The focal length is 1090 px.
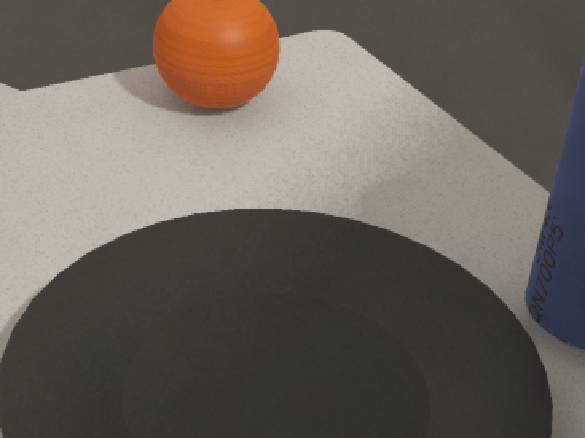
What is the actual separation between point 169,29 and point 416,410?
0.28m

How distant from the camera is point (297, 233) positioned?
54.7cm

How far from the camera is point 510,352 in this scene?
1.585ft

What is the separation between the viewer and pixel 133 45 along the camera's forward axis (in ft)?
6.98

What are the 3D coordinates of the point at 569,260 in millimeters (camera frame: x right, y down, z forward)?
(124, 18, 486)

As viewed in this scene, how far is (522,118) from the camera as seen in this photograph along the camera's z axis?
2.00 meters

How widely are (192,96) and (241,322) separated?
0.19m

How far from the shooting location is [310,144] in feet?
2.12

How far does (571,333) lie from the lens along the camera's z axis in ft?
1.65

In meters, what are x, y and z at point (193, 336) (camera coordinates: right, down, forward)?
(-0.045, 0.054, 0.497)

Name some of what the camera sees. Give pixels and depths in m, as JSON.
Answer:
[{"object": "plate", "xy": [274, 405], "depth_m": 0.465}]

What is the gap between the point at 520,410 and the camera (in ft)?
1.49

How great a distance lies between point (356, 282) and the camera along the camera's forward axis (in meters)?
0.53
